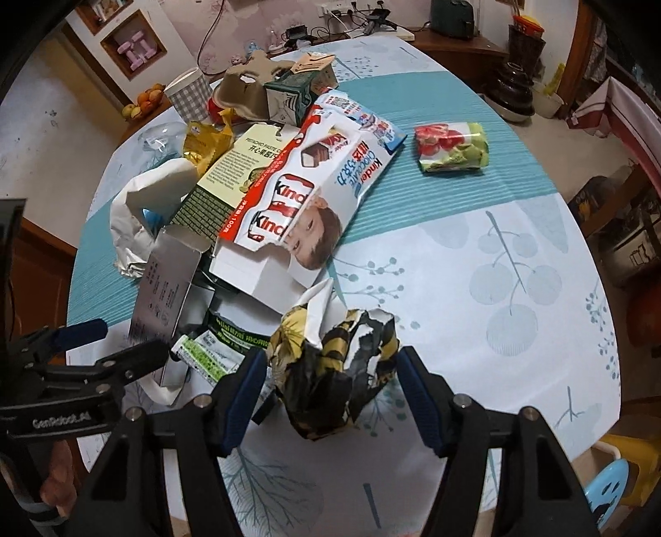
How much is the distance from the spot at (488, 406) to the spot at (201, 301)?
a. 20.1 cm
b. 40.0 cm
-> a. 20.1 cm
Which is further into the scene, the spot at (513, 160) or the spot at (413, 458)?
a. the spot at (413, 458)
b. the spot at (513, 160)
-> b. the spot at (513, 160)
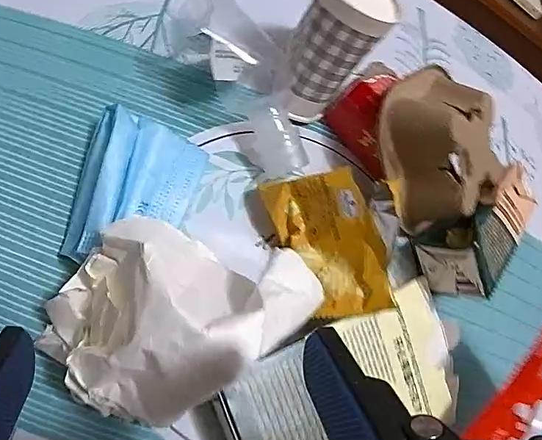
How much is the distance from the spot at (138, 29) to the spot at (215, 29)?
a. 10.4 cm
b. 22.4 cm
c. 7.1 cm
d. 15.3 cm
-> c. 7.1 cm
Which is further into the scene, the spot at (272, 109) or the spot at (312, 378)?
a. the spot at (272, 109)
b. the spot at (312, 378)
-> a. the spot at (272, 109)
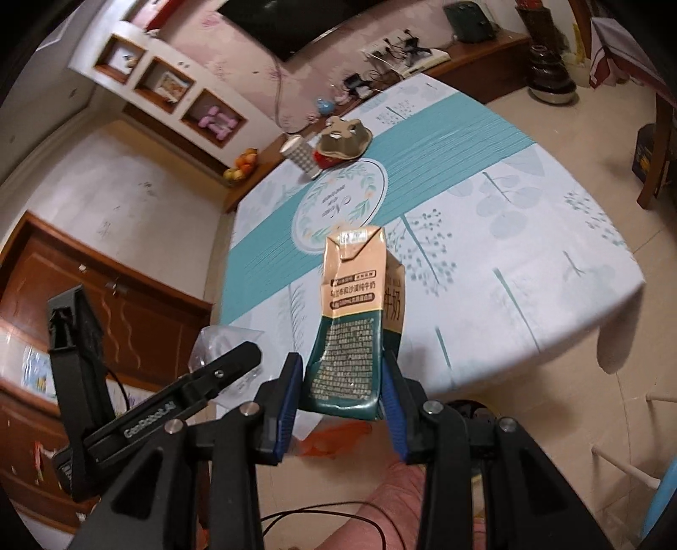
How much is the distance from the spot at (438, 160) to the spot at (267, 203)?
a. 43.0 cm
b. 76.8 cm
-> a. 43.0 cm
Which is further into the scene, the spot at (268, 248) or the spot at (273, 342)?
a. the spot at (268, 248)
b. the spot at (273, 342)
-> a. the spot at (268, 248)
